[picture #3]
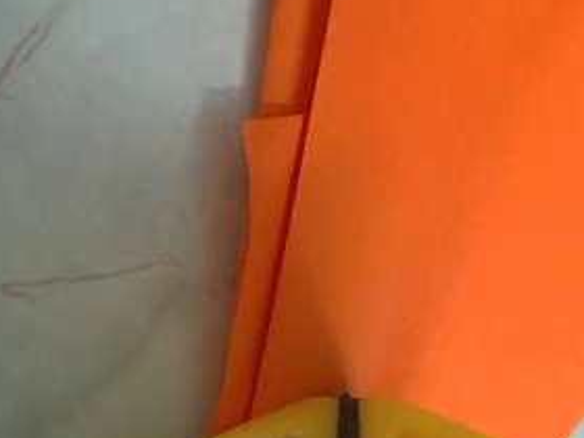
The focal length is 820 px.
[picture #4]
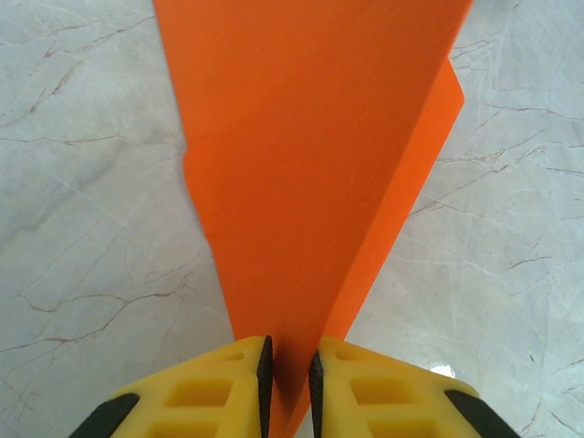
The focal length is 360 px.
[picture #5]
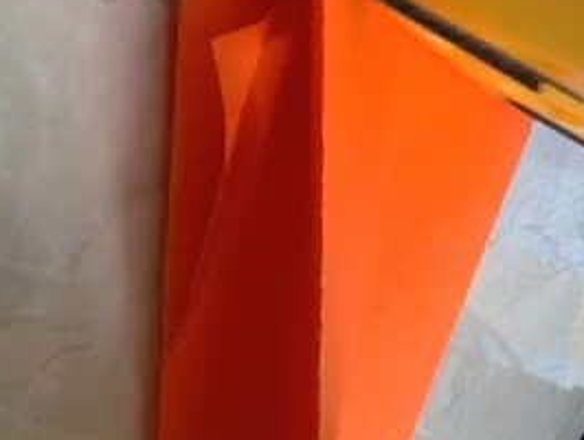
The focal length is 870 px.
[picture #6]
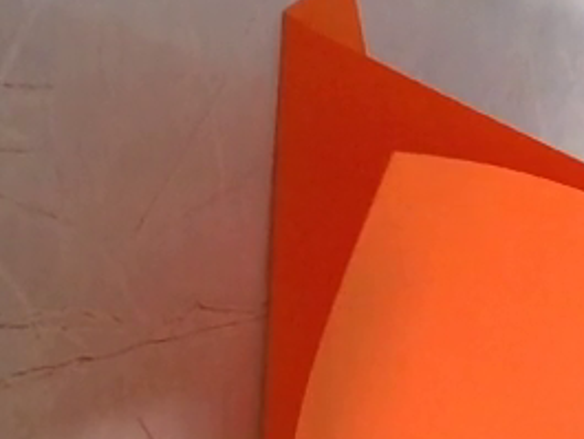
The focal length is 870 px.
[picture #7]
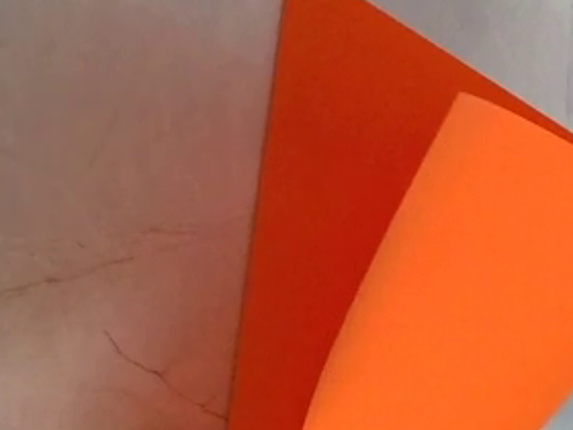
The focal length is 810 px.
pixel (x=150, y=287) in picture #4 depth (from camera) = 10.4 centimetres
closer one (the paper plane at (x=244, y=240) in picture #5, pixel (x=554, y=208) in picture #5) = the paper plane at (x=244, y=240) in picture #5
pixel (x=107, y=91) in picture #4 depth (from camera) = 11.0 centimetres
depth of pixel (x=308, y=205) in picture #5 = 8.3 centimetres
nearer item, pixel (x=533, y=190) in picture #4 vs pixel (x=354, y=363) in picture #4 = pixel (x=354, y=363) in picture #4
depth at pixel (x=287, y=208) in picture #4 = 10.1 centimetres
